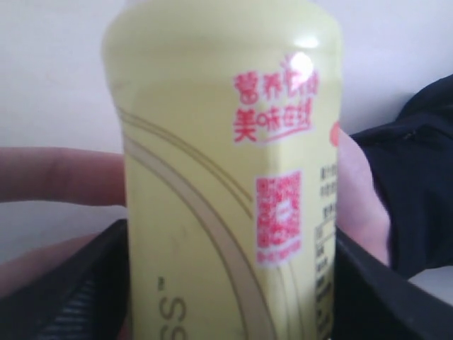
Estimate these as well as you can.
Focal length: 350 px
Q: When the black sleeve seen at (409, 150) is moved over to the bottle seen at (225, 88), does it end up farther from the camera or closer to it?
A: Closer
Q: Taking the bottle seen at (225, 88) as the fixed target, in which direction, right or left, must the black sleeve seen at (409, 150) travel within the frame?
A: Left
